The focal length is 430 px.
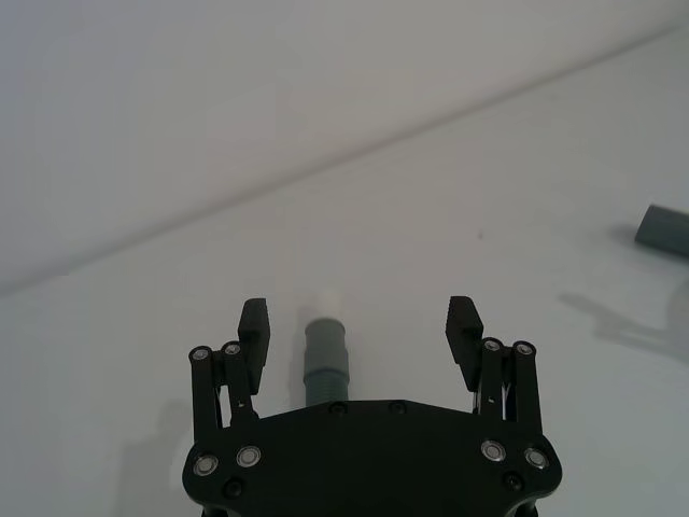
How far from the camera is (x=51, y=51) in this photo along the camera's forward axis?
25.2 centimetres

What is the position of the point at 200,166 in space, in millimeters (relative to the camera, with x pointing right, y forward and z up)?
(-119, 353, 79)

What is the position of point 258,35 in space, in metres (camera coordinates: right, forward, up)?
(-0.065, 0.322, 0.173)

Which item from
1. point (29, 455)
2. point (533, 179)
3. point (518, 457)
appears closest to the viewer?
point (518, 457)

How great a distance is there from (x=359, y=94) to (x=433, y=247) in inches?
6.88

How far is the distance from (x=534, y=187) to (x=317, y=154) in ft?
0.721

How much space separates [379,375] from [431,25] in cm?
35.5

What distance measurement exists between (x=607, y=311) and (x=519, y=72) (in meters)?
0.383

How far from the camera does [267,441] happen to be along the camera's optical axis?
101 millimetres

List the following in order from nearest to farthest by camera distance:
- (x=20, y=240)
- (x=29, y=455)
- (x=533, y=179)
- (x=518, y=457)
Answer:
(x=518, y=457) → (x=29, y=455) → (x=20, y=240) → (x=533, y=179)

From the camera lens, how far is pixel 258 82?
13.52 inches

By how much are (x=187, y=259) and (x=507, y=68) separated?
45.5cm

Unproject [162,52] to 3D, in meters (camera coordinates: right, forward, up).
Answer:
(-0.124, 0.288, 0.143)

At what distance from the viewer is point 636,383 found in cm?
25.4

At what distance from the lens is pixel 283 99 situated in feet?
1.201

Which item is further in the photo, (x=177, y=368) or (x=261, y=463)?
(x=177, y=368)

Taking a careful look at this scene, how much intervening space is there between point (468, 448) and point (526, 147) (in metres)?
0.465

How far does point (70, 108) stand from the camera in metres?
0.273

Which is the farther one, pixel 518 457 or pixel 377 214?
pixel 377 214

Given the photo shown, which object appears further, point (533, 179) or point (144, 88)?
point (533, 179)

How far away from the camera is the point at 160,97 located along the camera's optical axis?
0.996ft

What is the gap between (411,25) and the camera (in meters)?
0.409

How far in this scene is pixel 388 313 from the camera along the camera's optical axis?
29.6 centimetres
